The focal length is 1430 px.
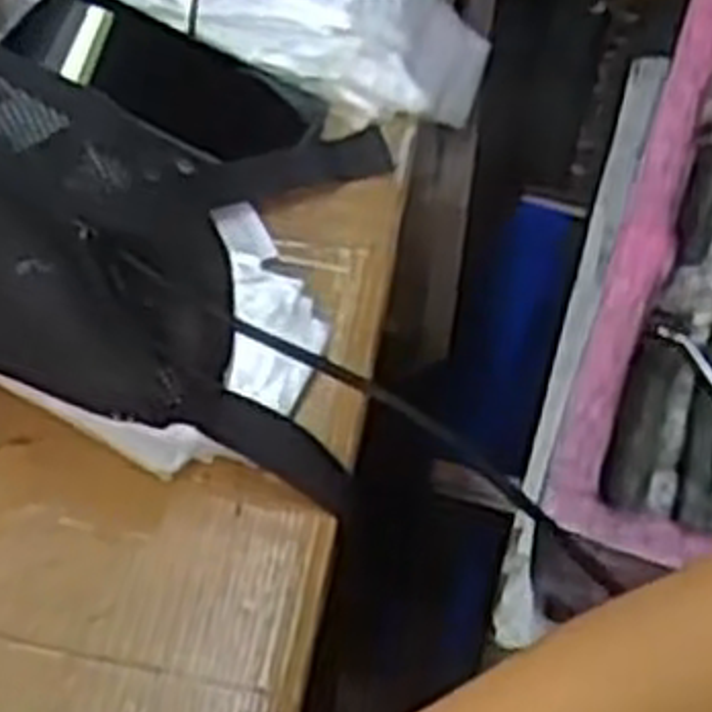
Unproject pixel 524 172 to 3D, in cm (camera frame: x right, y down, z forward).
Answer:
(20.6, -22.9, 181.0)

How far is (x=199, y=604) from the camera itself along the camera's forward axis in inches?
21.49

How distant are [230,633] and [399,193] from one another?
0.882 ft

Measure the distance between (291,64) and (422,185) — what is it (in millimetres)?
94

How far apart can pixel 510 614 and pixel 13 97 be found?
37.1 centimetres

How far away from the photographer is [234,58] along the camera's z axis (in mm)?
760

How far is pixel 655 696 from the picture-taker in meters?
0.415

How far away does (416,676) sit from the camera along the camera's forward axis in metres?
1.016

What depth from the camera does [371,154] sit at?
2.382 feet

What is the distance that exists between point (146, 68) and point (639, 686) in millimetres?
474

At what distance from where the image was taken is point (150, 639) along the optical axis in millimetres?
534

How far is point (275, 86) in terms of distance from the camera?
761 mm

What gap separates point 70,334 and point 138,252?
1.70 inches

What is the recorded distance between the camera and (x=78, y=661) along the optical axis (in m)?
0.525

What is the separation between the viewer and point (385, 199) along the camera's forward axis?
2.342 feet

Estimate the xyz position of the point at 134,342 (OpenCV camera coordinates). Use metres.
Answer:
(-0.087, -0.005, 0.552)

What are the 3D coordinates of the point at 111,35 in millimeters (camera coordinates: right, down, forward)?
(-135, -178, 775)
